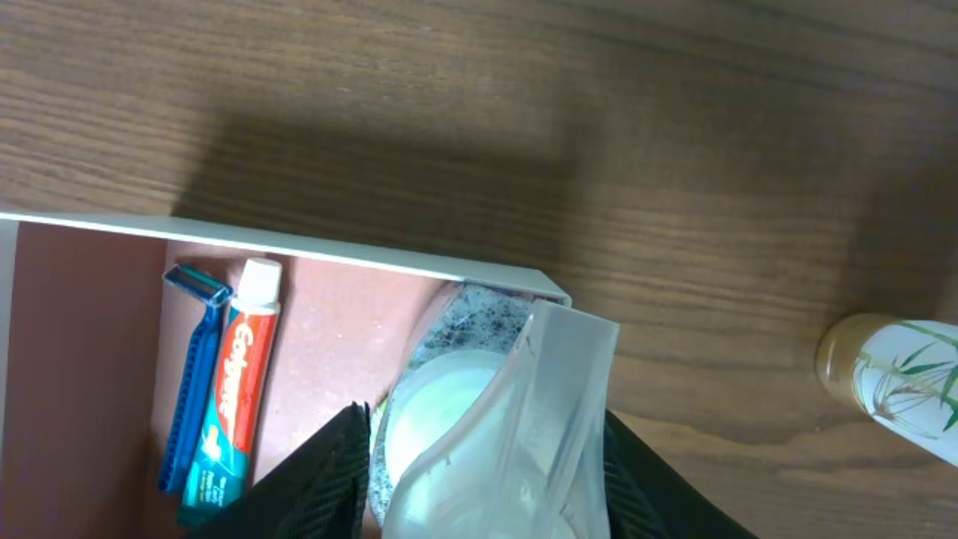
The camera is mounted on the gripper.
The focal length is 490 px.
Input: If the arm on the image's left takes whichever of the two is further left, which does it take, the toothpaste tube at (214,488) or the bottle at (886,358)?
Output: the toothpaste tube
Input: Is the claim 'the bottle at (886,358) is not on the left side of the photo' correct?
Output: yes
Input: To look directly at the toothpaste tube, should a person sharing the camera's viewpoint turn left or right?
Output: left
